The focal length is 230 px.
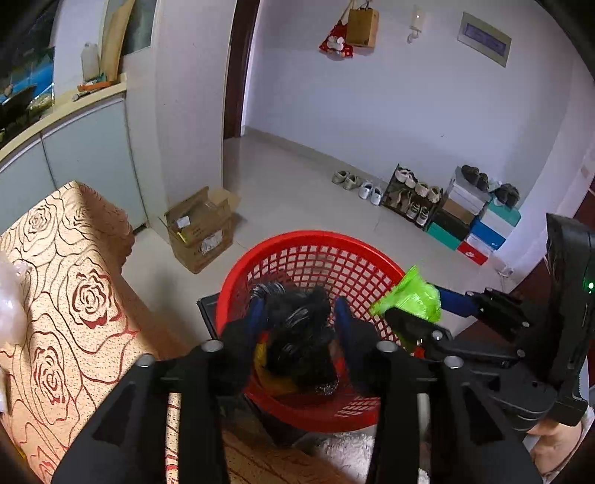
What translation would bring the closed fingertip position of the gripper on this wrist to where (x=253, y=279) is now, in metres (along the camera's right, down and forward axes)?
(-0.045, -0.002, 0.099)

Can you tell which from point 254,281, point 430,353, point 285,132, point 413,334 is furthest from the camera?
point 285,132

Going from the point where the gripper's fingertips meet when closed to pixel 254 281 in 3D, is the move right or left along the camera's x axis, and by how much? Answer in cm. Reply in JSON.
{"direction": "left", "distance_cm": 4.4}

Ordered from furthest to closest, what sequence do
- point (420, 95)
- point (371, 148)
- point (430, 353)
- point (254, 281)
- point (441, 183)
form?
point (371, 148), point (441, 183), point (420, 95), point (254, 281), point (430, 353)

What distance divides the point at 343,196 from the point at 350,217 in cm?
23.6

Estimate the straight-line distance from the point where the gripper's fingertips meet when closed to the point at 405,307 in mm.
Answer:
83

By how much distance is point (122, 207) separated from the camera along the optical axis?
845mm

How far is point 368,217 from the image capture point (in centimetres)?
146.5

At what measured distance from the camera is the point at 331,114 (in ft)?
5.280

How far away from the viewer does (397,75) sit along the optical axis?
1.153 meters

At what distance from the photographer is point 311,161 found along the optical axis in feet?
6.161

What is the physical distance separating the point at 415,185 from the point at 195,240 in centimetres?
140.2

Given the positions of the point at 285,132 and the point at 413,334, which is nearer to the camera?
the point at 413,334

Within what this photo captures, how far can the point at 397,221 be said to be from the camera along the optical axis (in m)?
1.507

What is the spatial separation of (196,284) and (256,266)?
800 millimetres

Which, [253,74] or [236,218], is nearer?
[236,218]

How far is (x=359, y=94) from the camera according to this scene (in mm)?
1391

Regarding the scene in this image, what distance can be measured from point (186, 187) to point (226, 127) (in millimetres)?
1387

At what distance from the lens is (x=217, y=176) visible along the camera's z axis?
3.245 ft

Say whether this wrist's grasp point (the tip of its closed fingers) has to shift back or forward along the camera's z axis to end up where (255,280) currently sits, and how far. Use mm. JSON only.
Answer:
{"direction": "forward", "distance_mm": 104}

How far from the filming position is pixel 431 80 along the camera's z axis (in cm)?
104.2

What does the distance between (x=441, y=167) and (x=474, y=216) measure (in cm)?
43.5

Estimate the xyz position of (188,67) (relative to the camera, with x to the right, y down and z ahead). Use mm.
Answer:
(-358, -590, 514)

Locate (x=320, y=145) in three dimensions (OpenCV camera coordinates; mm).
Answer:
(202, -880, 1839)

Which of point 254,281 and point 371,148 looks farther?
point 371,148

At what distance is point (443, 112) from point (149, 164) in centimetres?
174.6

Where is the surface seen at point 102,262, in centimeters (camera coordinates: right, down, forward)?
(-19.8, 1.5, 17.0)
